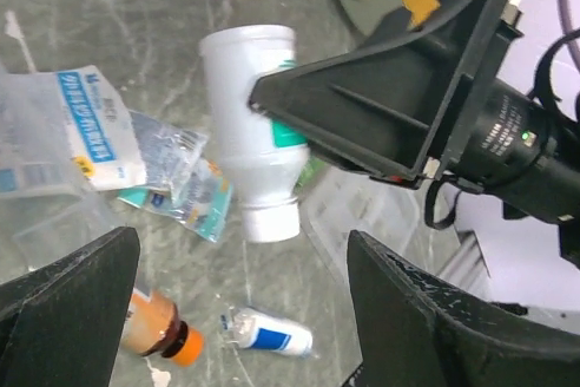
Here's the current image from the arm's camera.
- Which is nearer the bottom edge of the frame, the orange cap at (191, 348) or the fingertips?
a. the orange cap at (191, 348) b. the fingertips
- a
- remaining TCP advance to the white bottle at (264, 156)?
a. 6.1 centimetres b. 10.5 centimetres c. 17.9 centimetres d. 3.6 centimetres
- a
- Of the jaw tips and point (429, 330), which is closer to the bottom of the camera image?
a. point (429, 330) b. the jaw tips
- a
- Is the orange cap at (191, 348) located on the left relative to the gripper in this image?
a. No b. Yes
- b
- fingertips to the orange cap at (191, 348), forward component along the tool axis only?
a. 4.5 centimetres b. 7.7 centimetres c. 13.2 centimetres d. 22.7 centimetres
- a
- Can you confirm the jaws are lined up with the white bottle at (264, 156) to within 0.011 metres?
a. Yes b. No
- b
